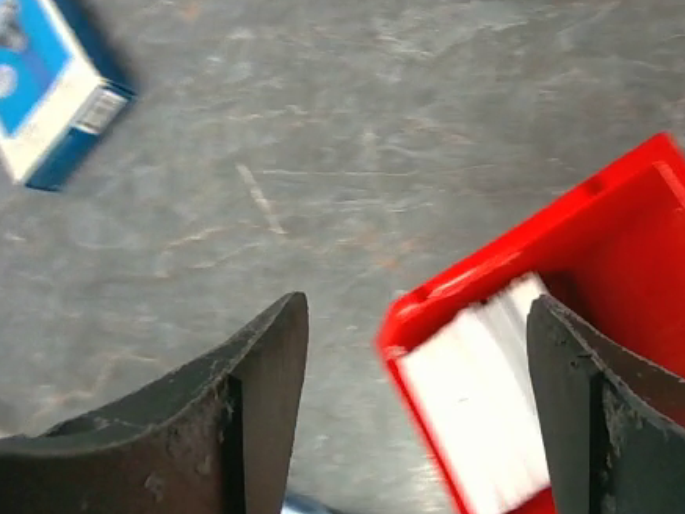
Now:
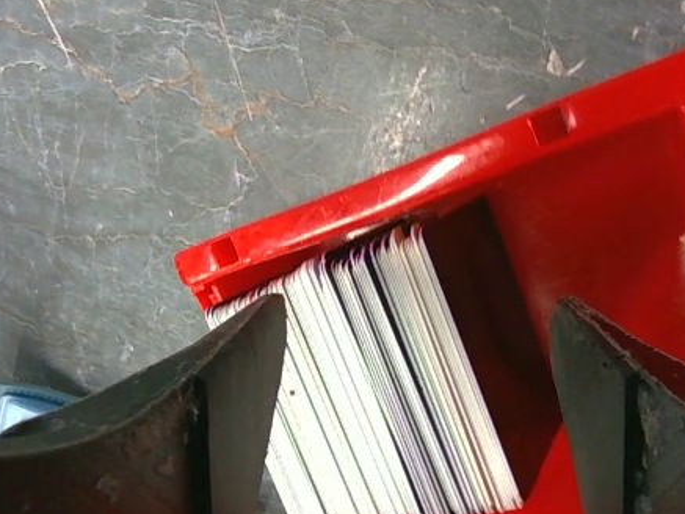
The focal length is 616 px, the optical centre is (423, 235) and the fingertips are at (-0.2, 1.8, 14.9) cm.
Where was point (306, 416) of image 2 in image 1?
[473, 416]
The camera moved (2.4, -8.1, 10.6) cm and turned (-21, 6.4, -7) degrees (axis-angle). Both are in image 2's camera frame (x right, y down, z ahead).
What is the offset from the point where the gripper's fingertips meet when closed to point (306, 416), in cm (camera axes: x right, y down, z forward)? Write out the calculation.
Same point in image 1: (473, 416)
Lens distortion: small
Corrected for the turn = (473, 416) rotated by (21, -6.4, 7) degrees = (395, 186)
Parallax in y = 186 - 416 = -230 px
Pixels from centre = 186 - 235 = -49 px
Depth = (focal length · move down - pixels from centre · move ahead) / parallax = (616 · (-8.1) - (-49) · 10.6) / (-230) = (-4989.6 - (-519.4)) / (-230) = -4470.2 / (-230) = 19.4 cm
Right of the camera = (x - centre x) · depth / focal length = (306 - 423) · 19.4 / 616 = -3.7 cm
Down from the camera = (y - centre y) · depth / focal length = (416 - 235) · 19.4 / 616 = 5.7 cm
Offset = (right, down, depth) - fingertips = (-3.7, 5.7, 19.4) - (-0.2, 1.8, 14.9) = (-3.5, 3.9, 4.5) cm
Between the fingers? no
